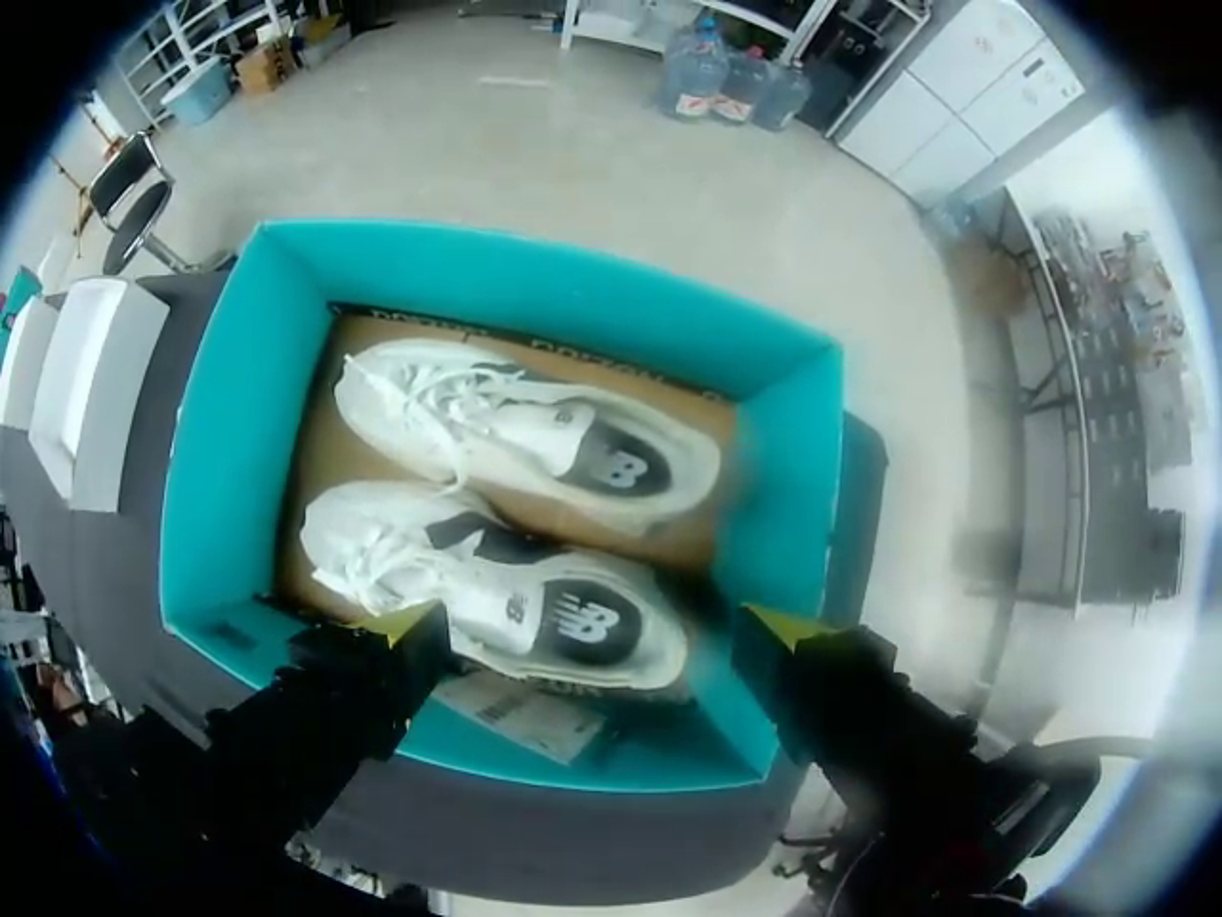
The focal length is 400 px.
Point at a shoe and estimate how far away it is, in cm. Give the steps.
Position in the image: (447, 409)
Endpoints: (509, 485), (544, 376)
Span in pixels = √((544 − 509)² + (485 − 376)²) = 114 px
True span ≈ 7.0 cm
Distance from the camera = focal length × true span / span in pixels = 400 × 7.0 / 114 = 24.6 cm
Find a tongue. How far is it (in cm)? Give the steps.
Position in the image: (548, 430)
Endpoints: (519, 403), (580, 447)
Span in pixels = √((580 − 519)² + (447 − 403)²) = 75 px
True span ≈ 4.5 cm
Distance from the camera = focal length × true span / span in pixels = 400 × 4.5 / 75 = 24.0 cm
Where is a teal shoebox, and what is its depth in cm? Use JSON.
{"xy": [587, 300], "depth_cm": 24.1}
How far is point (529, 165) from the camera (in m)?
1.211
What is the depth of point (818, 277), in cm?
134.7
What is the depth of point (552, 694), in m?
0.269
